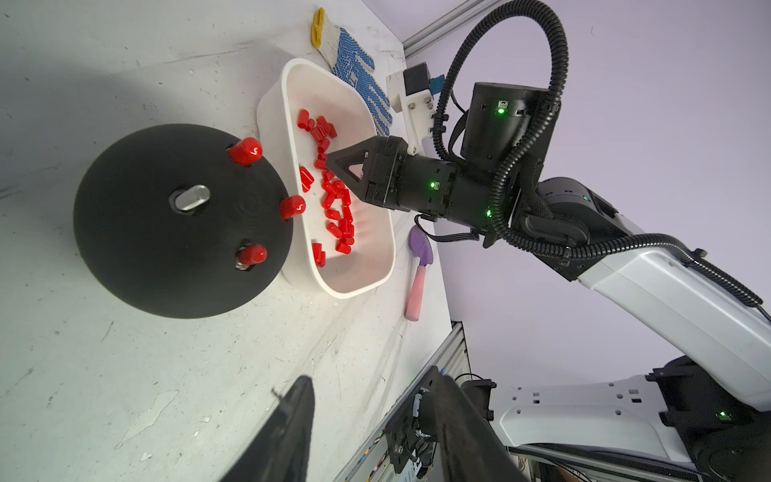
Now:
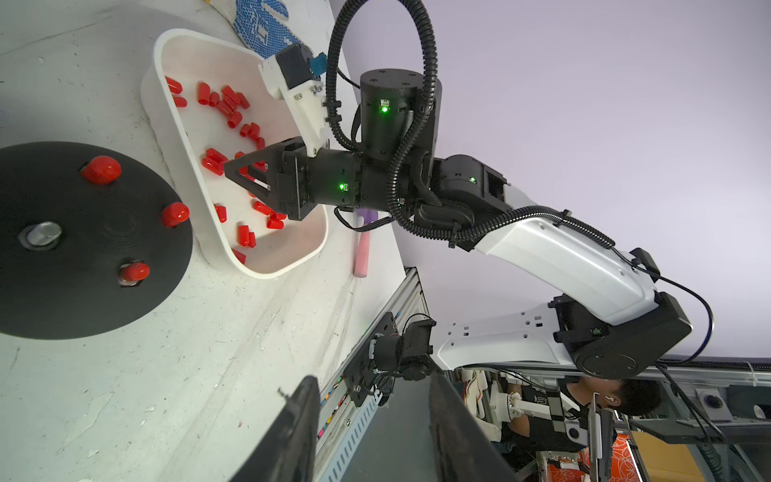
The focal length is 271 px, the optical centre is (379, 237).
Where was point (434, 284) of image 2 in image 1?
[480, 344]
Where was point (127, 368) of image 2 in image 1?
[194, 368]
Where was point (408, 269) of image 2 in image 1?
[454, 323]
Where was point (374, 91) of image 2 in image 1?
moved
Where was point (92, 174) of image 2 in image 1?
[239, 153]
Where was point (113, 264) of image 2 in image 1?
[236, 243]
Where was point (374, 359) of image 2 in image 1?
[418, 417]
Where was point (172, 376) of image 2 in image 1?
[231, 387]
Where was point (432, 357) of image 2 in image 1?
[493, 426]
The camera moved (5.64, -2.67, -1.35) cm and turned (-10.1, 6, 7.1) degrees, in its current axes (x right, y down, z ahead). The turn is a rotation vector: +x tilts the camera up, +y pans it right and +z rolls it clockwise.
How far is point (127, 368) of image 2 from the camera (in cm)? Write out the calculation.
In image 1: (194, 368)
Lens distortion: small, but non-square pixels can throw off triangulation
Estimated depth ≈ 23.6 cm
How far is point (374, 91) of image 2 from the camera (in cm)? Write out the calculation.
In image 1: it moved, so can't triangulate
Estimated depth ≈ 21.8 cm
